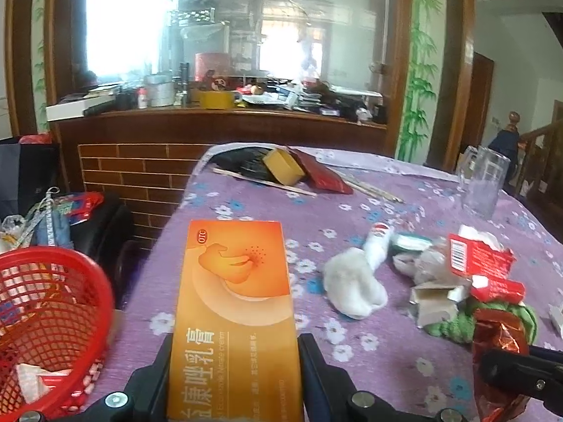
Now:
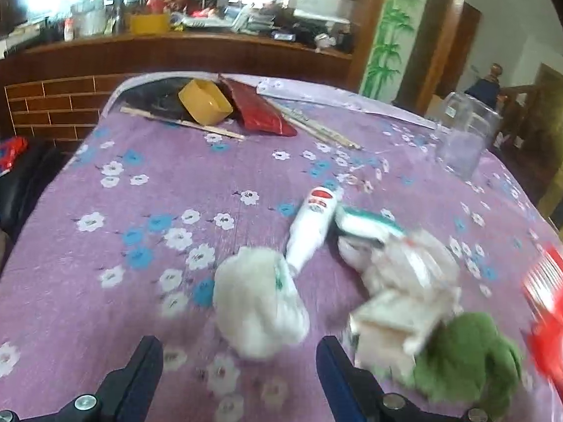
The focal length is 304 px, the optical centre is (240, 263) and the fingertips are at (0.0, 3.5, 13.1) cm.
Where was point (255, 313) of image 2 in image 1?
[357, 282]
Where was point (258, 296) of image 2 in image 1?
[358, 270]
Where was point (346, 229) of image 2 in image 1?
[400, 245]
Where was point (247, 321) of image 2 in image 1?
[352, 288]
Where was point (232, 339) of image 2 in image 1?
[342, 304]
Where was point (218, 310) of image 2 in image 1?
[329, 289]
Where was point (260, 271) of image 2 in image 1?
[357, 257]
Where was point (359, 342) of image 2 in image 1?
[419, 311]
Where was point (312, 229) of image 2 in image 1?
[378, 247]
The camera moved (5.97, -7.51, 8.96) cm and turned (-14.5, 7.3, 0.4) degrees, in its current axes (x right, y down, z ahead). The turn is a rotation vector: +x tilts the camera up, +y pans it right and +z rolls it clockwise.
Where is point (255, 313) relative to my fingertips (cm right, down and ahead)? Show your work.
Same point in image 1: (357, 282)
Lens distortion: small
With the camera's turn undone = (357, 282) rotated by (14.5, -7.3, -0.4) degrees = (316, 204)
Parallax in y = 204 - 313 = -109 px
Pixels from centre = 204 - 263 = -59 px
Depth = (focal length * move down - pixels from centre * move ahead) / parallax = (304 * (-7.51) - (-59) * 8.96) / (-109) = (-2283.04 - (-528.64)) / (-109) = -1754.4 / (-109) = 16.1 cm
Right of the camera = (x - centre x) * depth / focal length = (255 - 240) * 16.1 / 304 = 0.8 cm
Down from the camera = (y - centre y) * depth / focal length = (313 - 263) * 16.1 / 304 = 2.6 cm
Offset = (right, down, depth) - fingertips = (0.8, 2.6, 16.1) - (0.0, 3.5, 13.1) = (0.8, -0.9, 3.0) cm
Would closing now pinch that exact spot? no
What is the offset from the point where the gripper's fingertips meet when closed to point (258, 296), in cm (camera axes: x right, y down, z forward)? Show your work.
Same point in image 1: (358, 270)
Lens distortion: small
With the camera's turn undone = (358, 270) rotated by (14.5, -7.3, -0.4) degrees = (317, 192)
Parallax in y = 192 - 296 = -104 px
Pixels from centre = 192 - 263 = -71 px
Depth = (focal length * move down - pixels from centre * move ahead) / parallax = (304 * (-7.51) - (-71) * 8.96) / (-104) = (-2283.04 - (-636.16)) / (-104) = -1646.88 / (-104) = 15.8 cm
Right of the camera = (x - centre x) * depth / focal length = (258 - 240) * 15.8 / 304 = 0.9 cm
Down from the camera = (y - centre y) * depth / focal length = (296 - 263) * 15.8 / 304 = 1.7 cm
Offset = (right, down, depth) - fingertips = (0.9, 1.7, 15.8) - (0.0, 3.5, 13.1) = (0.9, -1.8, 2.7) cm
Would closing now pinch that exact spot? no
